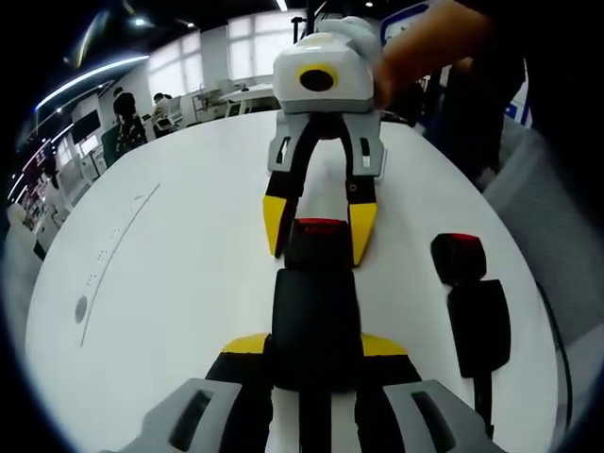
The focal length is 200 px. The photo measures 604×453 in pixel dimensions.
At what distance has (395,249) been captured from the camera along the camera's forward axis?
174 millimetres

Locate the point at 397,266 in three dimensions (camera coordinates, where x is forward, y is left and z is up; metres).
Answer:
(0.162, -0.074, -0.020)

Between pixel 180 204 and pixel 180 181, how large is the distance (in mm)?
76

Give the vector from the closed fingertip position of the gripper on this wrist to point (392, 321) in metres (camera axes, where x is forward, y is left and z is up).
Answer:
(0.016, -0.055, 0.001)

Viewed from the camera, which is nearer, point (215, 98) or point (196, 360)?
point (196, 360)

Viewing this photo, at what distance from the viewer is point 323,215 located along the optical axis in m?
0.204

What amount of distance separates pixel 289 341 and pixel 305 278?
0.132ft

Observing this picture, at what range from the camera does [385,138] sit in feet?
1.221

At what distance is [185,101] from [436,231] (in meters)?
4.443

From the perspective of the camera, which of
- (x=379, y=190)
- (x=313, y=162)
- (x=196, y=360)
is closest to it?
(x=196, y=360)

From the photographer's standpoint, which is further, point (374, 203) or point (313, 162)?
point (313, 162)

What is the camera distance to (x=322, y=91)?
11.7cm

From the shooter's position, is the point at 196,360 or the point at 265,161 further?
the point at 265,161

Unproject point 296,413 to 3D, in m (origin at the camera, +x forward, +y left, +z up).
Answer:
(0.090, 0.010, -0.106)

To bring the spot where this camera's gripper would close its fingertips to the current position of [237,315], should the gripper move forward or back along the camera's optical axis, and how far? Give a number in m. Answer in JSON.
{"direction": "forward", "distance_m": 0.020}

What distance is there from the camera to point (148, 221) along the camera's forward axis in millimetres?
209

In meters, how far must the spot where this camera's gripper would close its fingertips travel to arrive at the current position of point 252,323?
0.050

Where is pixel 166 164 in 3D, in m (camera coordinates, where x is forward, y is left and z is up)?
(0.334, 0.327, 0.176)

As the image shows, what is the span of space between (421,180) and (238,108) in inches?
88.76

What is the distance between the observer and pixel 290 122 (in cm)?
15.3

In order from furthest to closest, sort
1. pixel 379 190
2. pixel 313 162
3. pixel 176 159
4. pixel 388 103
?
pixel 176 159
pixel 313 162
pixel 379 190
pixel 388 103

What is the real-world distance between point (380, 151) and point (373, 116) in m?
0.035

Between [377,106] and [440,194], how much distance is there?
15.9cm

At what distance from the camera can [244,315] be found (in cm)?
13.5

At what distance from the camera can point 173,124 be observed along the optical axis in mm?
2355

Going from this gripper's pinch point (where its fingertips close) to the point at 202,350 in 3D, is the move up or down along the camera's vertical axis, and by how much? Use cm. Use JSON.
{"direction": "down", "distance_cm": 2.0}

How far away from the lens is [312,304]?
0.349 ft
